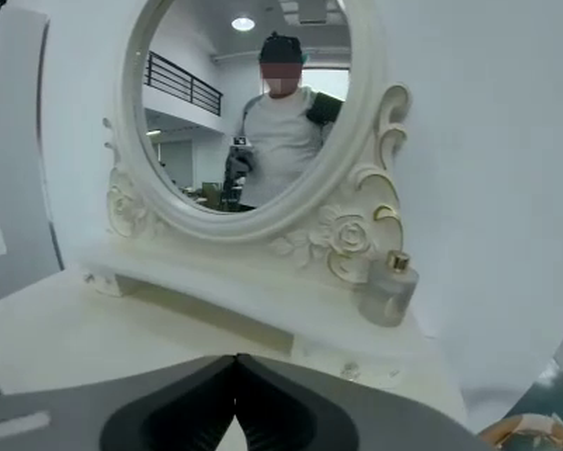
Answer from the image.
| distance camera to the surface at x=395, y=186 (metres) | 0.320 |
| farther target (the bottle at x=393, y=290, the surface at x=250, y=321) | surface at x=250, y=321 |
| the surface at x=350, y=292 range from camera (metres) | 0.357 |
| the surface at x=400, y=378 distance to camera (metres) | 0.263 |
